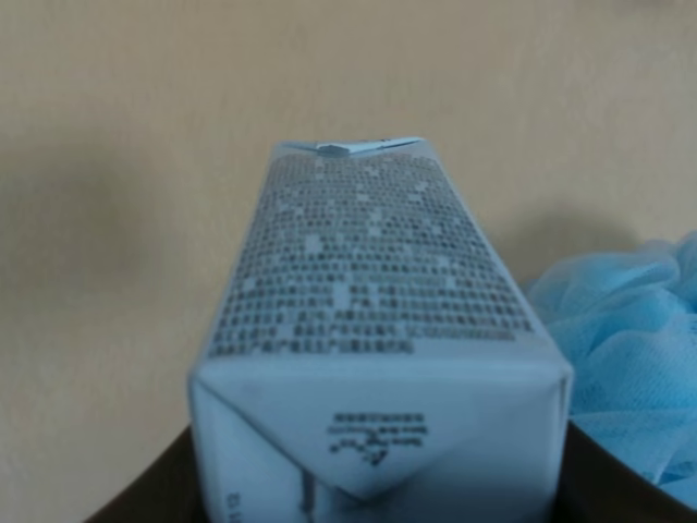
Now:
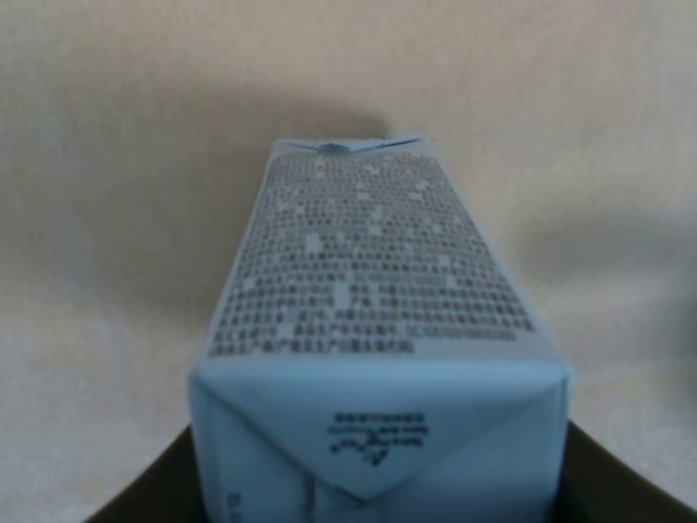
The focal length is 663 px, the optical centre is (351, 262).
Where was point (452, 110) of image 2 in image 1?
[213, 297]
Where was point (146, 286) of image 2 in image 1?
[32, 436]
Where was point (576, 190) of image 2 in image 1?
hidden
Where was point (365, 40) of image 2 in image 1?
[156, 266]
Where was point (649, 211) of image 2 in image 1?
hidden
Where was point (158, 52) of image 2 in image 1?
[34, 290]
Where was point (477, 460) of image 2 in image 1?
on the gripper
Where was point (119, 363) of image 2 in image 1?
[16, 494]
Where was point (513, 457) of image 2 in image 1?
on the gripper
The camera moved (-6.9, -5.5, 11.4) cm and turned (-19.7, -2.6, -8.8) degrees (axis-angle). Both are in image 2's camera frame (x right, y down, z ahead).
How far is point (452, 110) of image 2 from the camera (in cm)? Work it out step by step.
Same point in image 1: (213, 297)
Lens distortion: small
Without the rotation = (213, 297) rotated by (19.7, 2.6, 8.8) degrees = (253, 44)
Shift in x = 253 − 452 = -199 px
Pixels from centre = 253 − 351 = -98 px
Depth = (focal length × move right − pixels from centre × move ahead) ÷ shift = (663 × (-6.9) − (-98) × 11.4) ÷ (-199) = (-4574.7 − (-1117.2)) ÷ (-199) = -3457.5 ÷ (-199) = 17.4 cm
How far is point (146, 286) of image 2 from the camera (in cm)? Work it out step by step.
Same point in image 1: (32, 436)
Lens distortion: small
Without the rotation = (32, 436) rotated by (19.7, 2.6, 8.8) degrees = (69, 157)
Shift in y = 157 − 286 = -129 px
Pixels from centre = 157 − 262 = -105 px
Depth = (focal length × move down − pixels from centre × move ahead) ÷ shift = (663 × (-5.5) − (-105) × 11.4) ÷ (-129) = (-3646.5 − (-1197)) ÷ (-129) = -2449.5 ÷ (-129) = 19.0 cm
